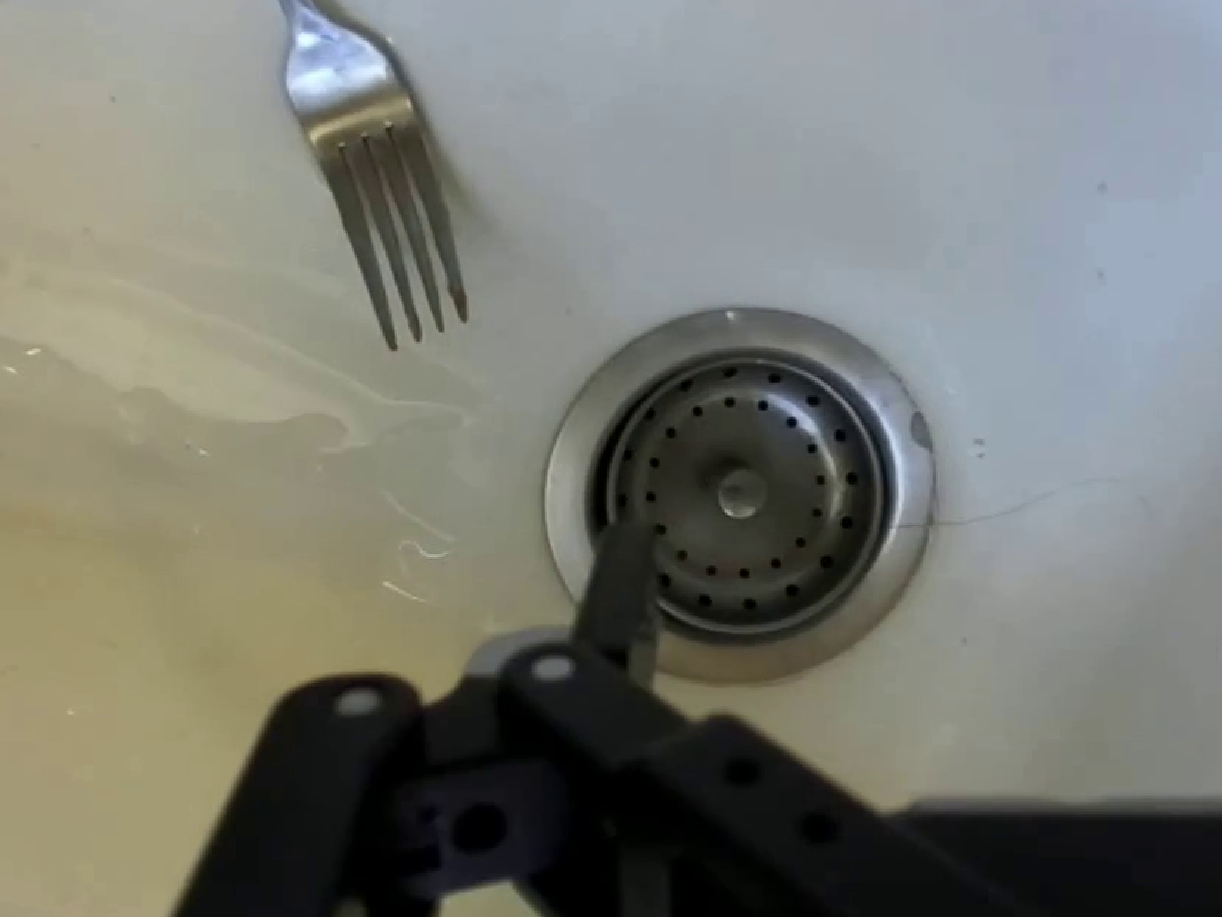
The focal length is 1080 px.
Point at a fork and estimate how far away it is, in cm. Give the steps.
Location: (348, 90)
Edge pixels: (307, 136), (410, 95)
Size in pixels = √((410 - 307)² + (136 - 95)²) = 111 px
Real size ≈ 2.6 cm
Distance = focal length · real size / size in pixels = 1080 · 2.6 / 111 = 25.3 cm
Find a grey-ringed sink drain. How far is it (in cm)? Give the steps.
Location: (740, 441)
Edge pixels: (600, 369), (887, 610)
Size in pixels = √((887 - 600)² + (610 - 369)²) = 375 px
Real size ≈ 11.0 cm
Distance = focal length · real size / size in pixels = 1080 · 11.0 / 375 = 31.7 cm
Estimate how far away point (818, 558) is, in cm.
31.5
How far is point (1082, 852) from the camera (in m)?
0.091
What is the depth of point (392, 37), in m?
0.258
